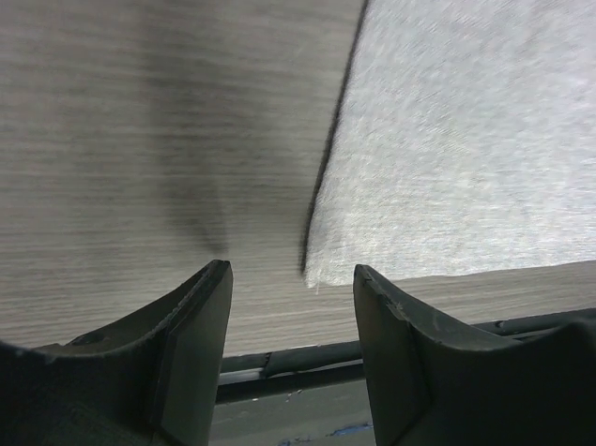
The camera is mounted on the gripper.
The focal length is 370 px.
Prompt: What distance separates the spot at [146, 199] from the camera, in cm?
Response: 13.2 centimeters

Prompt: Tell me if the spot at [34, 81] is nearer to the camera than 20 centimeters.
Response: yes

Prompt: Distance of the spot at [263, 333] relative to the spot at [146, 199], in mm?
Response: 96 millimeters

